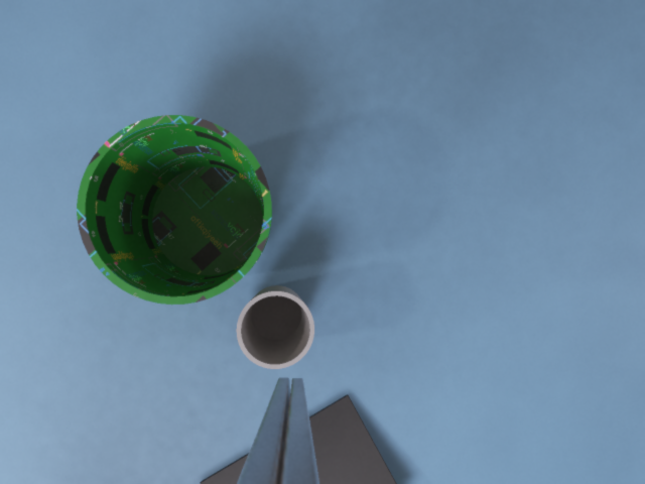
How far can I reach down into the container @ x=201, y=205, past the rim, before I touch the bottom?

9.5 cm

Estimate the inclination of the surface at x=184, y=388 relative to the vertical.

90 degrees

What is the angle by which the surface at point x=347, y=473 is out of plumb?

79 degrees

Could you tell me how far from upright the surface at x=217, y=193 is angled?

90 degrees

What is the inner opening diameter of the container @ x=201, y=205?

8.2 cm

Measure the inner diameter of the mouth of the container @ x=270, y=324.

3.9 cm

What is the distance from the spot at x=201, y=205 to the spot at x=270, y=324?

9.4 cm

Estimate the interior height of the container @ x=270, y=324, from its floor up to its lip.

5.7 cm

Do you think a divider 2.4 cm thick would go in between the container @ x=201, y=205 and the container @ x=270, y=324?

No

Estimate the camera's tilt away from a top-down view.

6 degrees

